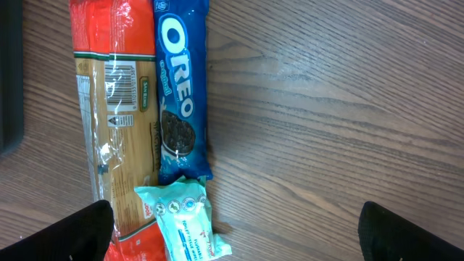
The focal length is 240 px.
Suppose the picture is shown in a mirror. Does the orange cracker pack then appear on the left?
No.

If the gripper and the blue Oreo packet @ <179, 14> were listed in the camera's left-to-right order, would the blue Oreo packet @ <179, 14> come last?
No.

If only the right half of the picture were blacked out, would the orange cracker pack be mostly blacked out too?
No.

